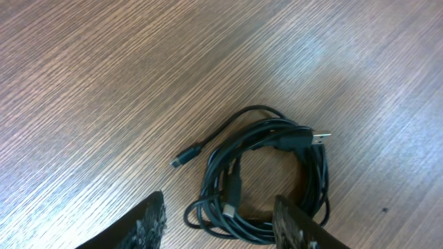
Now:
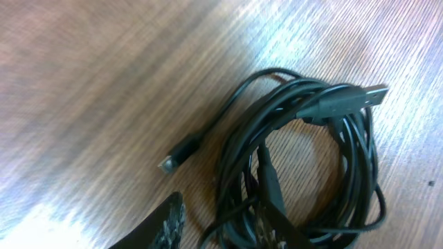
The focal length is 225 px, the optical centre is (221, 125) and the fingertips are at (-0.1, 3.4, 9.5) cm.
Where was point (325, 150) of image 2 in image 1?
[293, 170]
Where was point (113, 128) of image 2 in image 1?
[145, 135]
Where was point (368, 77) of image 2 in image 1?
[342, 117]
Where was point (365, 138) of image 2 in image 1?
[321, 166]
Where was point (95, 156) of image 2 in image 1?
[133, 151]
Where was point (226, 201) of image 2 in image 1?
[204, 194]
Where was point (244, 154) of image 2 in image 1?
[221, 166]
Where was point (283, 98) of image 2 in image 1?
[257, 130]
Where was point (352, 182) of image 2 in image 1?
[307, 196]
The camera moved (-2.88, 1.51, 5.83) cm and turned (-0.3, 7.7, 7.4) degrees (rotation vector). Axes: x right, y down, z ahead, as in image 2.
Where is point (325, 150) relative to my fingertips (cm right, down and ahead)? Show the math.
In image 1: (293, 170)
Lens distortion: small
With the camera's turn undone = (293, 170) rotated by (0.3, -7.7, -7.4) degrees = (266, 160)
Shift in x = 266 - 325 = -59 px
Pixels from centre = 266 - 221 = 45 px
Depth = (focal length × move right - pixels from centre × move ahead) / shift = (225 × (-2.88) - 45 × 5.83) / (-59) = (-648 - 262.35) / (-59) = -910.35 / (-59) = 15.4 cm
Right of the camera = (x - centre x) × depth / focal length = (325 - 221) × 15.4 / 225 = 7.1 cm
Down from the camera = (y - centre y) × depth / focal length = (150 - 125) × 15.4 / 225 = 1.7 cm
Offset = (right, down, depth) - fingertips = (7.1, 1.7, 15.4) - (-0.1, 3.4, 9.5) = (7.2, -1.7, 5.9) cm
Would closing now pinch that exact spot? no
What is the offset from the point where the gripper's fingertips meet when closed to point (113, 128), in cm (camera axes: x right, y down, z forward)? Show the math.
In image 1: (145, 135)
Lens distortion: small
With the camera's turn undone = (145, 135) rotated by (0.3, -7.7, -7.4) degrees = (112, 147)
Shift in y = 147 - 128 = 19 px
Pixels from centre = 147 - 125 = 22 px
Depth = (focal length × move down - pixels from centre × move ahead) / shift = (225 × 1.51 - 22 × 5.83) / 19 = (339.75 - 128.26) / 19 = 211.49 / 19 = 11.1 cm
Right of the camera = (x - centre x) × depth / focal length = (113 - 221) × 11.1 / 225 = -5.3 cm
Down from the camera = (y - centre y) × depth / focal length = (128 - 125) × 11.1 / 225 = 0.1 cm
Offset = (right, down, depth) - fingertips = (-5.3, 0.1, 11.1) - (-0.1, 3.4, 9.5) = (-5.2, -3.3, 1.6) cm
Would closing now pinch that exact spot? no
